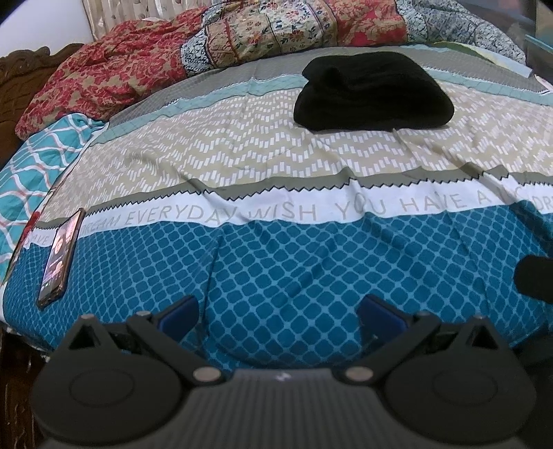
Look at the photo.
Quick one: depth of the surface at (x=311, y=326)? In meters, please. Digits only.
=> 0.152
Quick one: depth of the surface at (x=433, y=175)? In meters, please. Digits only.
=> 0.218
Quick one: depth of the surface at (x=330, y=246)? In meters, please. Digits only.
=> 0.194
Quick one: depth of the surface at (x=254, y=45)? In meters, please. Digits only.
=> 0.536
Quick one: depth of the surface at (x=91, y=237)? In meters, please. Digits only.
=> 0.259
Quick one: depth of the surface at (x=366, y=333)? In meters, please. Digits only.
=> 0.143
